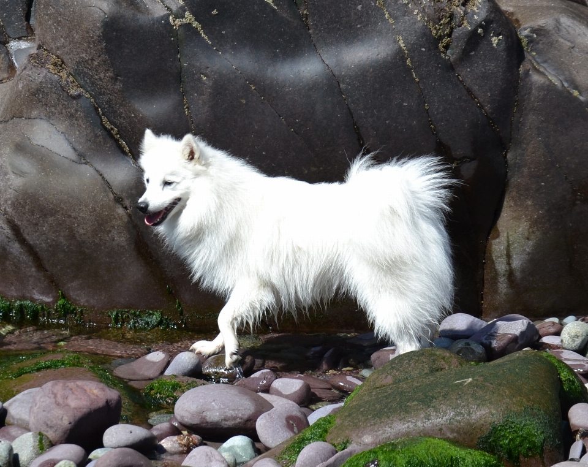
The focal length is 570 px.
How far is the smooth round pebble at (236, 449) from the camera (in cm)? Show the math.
Endpoints: (223, 456), (252, 440)
Physical size: about 23.1 cm
Size in pixels = sqrt((252 - 223)^2 + (456 - 440)^2) = 33 px
Depth = focal length * physical size / size in pixels = 570 * 23.1 / 33 = 399.0 cm
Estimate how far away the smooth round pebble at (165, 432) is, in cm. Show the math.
Endpoints: (150, 429), (181, 433)
Physical size: about 23.6 cm
Size in pixels = sqrt((181 - 150)^2 + (433 - 429)^2) = 31 px
Depth = focal length * physical size / size in pixels = 570 * 23.6 / 31 = 433.9 cm
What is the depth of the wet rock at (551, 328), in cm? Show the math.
Endpoints: (537, 329), (563, 327)
Physical size: about 28.1 cm
Size in pixels = sqrt((563 - 537)^2 + (329 - 327)^2) = 26 px
Depth = focal length * physical size / size in pixels = 570 * 28.1 / 26 = 616.0 cm
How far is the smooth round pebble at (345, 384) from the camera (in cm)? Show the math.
Endpoints: (329, 380), (359, 385)
Physical size: about 29.7 cm
Size in pixels = sqrt((359 - 329)^2 + (385 - 380)^2) = 30 px
Depth = focal length * physical size / size in pixels = 570 * 29.7 / 30 = 564.3 cm
